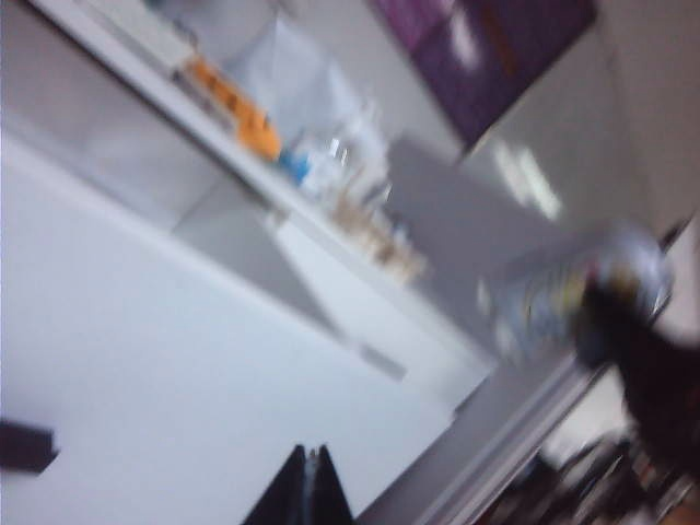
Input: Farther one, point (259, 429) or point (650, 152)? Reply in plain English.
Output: Point (650, 152), I'd say.
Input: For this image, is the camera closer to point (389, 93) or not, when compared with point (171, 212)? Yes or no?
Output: No.
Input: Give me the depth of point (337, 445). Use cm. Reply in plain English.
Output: Roughly 28.7 cm from the viewpoint.
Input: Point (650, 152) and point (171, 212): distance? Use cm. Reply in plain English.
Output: Close to 186.3 cm.
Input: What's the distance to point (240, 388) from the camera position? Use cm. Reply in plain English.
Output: Its depth is about 22.0 cm.
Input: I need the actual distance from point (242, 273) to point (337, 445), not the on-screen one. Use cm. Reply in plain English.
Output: Roughly 32.9 cm.
